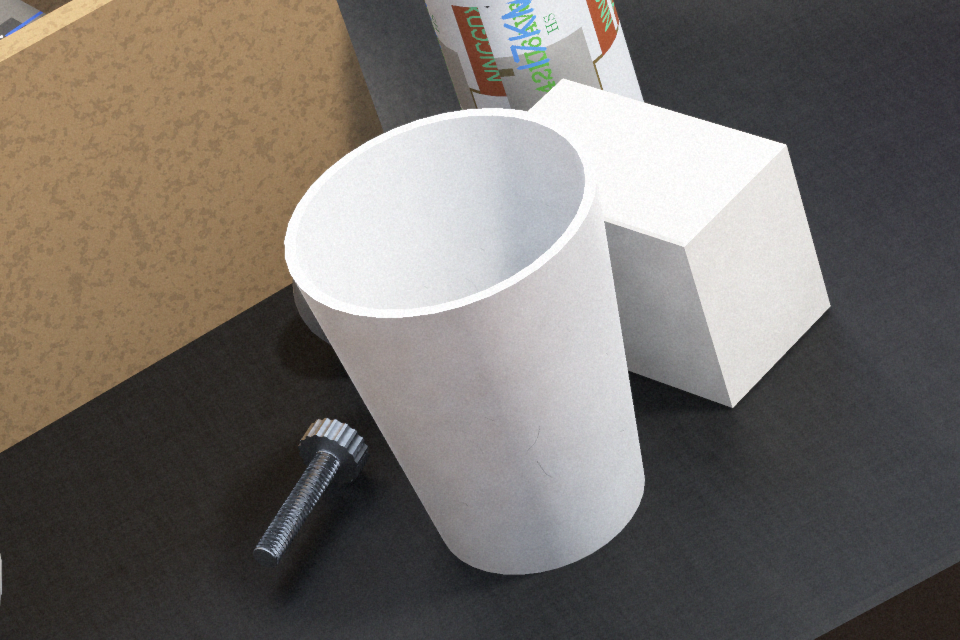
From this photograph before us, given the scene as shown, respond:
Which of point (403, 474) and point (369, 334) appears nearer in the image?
point (369, 334)

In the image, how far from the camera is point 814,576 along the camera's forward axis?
3.187 ft

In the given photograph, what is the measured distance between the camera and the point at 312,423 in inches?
41.31

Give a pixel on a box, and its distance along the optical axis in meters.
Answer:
(697, 241), 0.997 meters

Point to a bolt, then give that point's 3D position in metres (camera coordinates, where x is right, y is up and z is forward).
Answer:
(325, 465), at (-0.044, -0.041, 1.040)

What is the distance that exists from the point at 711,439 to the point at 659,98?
165 mm

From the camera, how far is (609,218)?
3.316 feet

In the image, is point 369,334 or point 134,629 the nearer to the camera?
point 369,334

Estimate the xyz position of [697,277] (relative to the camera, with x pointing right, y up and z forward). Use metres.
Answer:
(0.059, 0.012, 1.002)

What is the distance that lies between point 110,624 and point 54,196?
130mm

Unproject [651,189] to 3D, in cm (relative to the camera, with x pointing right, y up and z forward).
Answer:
(4.7, 3.6, 101.5)

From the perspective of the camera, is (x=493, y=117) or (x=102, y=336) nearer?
(x=493, y=117)

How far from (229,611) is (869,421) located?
7.28 inches

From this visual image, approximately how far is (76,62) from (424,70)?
173 millimetres

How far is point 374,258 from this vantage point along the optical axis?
1.00 meters

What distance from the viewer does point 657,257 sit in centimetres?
100.6

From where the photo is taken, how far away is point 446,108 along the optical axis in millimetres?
1179

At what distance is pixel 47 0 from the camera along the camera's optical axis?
1.29 m

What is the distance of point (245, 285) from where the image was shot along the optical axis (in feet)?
3.68
